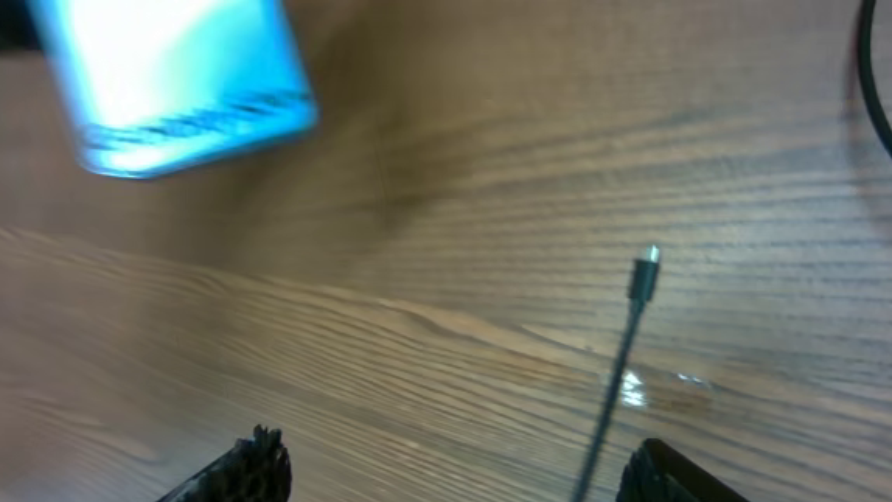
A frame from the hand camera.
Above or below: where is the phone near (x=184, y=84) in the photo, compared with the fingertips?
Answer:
above
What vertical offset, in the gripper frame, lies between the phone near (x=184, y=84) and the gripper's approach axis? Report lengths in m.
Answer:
up 0.060 m
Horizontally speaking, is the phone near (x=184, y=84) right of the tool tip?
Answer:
no
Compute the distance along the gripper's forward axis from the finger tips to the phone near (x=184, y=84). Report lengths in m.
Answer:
0.116 m
